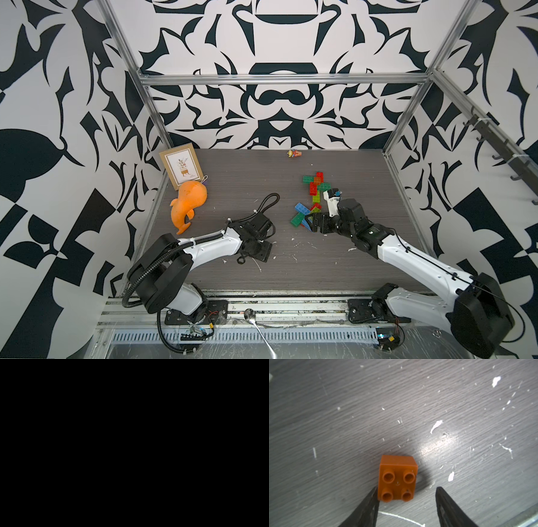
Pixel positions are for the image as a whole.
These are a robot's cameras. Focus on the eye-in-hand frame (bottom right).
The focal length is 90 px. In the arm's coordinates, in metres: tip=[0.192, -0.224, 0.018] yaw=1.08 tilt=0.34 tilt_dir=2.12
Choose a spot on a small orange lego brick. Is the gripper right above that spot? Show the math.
Small orange lego brick: at (398, 478)
Spot straight below the gripper: (404, 488)
Error right in the image: about -0.009 m
Error up in the image: about 0.025 m
Image right, in the arm's axes = (cos(yaw), sin(yaw)) = (cos(1.08), sin(1.08)) = (0.471, 0.882)
Image up, in the arm's axes = (-sin(yaw), cos(yaw)) = (-0.882, 0.471)
Move = error right * image right + error up * image up = -0.009 * (0.471, 0.882) + 0.025 * (-0.882, 0.471) = (-0.026, 0.004) m
New position = tip + move = (0.192, -0.224) + (-0.026, 0.004) = (0.166, -0.220) m
Length of the move = sqrt((-0.026)^2 + 0.004^2) = 0.026 m
Lined up (within 0.02 m)? 0.026 >= 0.02, so no
